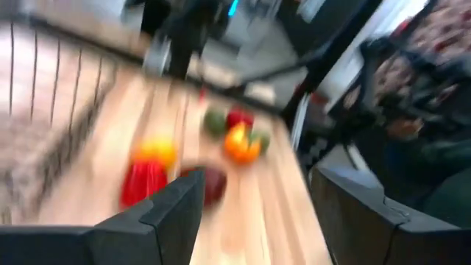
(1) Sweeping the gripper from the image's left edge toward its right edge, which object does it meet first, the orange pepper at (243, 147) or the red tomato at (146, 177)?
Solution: The red tomato
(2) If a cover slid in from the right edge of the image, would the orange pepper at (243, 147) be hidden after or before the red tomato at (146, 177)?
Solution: Before
